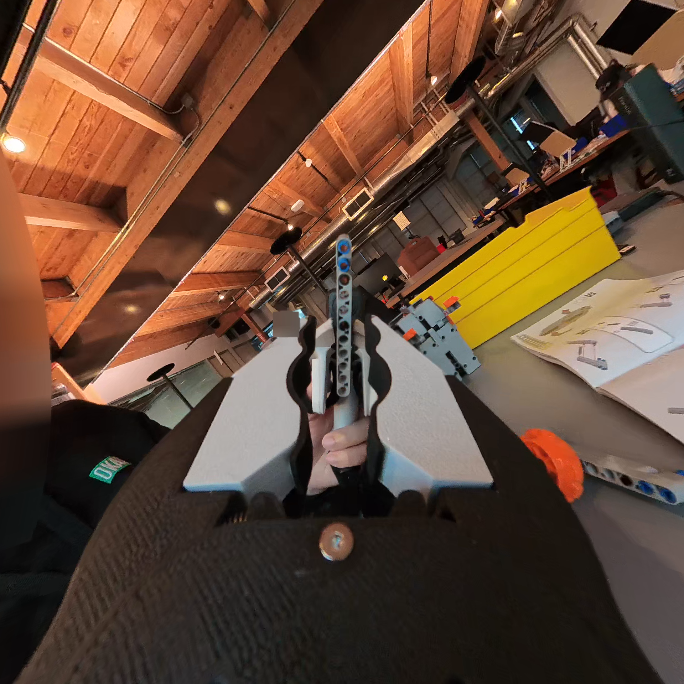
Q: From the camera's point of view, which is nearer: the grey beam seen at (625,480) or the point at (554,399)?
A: the grey beam seen at (625,480)
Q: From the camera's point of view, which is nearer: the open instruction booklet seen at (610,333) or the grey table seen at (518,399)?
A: the open instruction booklet
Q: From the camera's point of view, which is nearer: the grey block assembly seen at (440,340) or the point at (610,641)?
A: the point at (610,641)
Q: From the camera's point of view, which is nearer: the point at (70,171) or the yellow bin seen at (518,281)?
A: the yellow bin seen at (518,281)
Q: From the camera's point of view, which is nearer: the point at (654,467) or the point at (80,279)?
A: the point at (654,467)
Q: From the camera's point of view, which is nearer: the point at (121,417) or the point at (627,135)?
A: the point at (121,417)
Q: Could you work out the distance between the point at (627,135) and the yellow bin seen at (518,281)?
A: ~2.894 m
